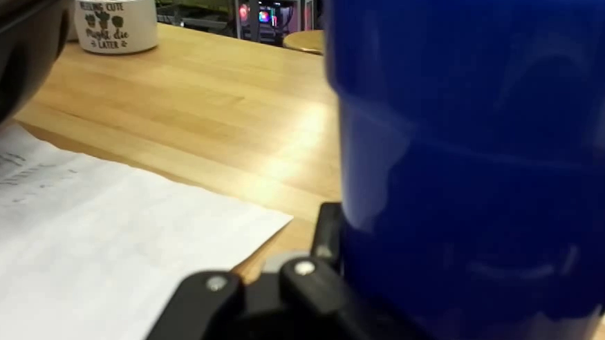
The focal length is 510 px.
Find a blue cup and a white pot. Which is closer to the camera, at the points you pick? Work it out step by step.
Blue cup: at (532, 62), depth ≈ 7.6 cm
White pot: at (114, 23), depth ≈ 54.5 cm
Depths: 7.6 < 54.5
Closer: blue cup
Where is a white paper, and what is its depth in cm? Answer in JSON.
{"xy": [71, 237], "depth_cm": 25.7}
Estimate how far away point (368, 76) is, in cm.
9.2
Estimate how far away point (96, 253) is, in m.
0.247
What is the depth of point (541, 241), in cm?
9.9
